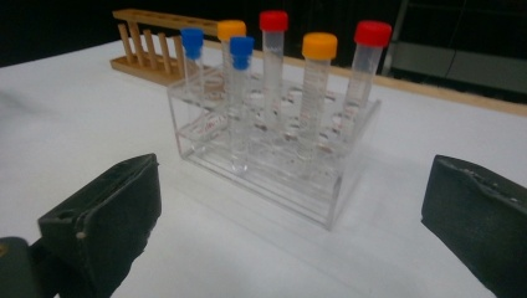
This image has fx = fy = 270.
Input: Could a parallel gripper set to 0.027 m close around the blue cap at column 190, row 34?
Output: Yep.
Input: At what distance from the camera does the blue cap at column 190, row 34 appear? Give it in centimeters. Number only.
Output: 19.2
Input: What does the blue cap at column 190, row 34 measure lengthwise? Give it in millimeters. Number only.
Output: 22
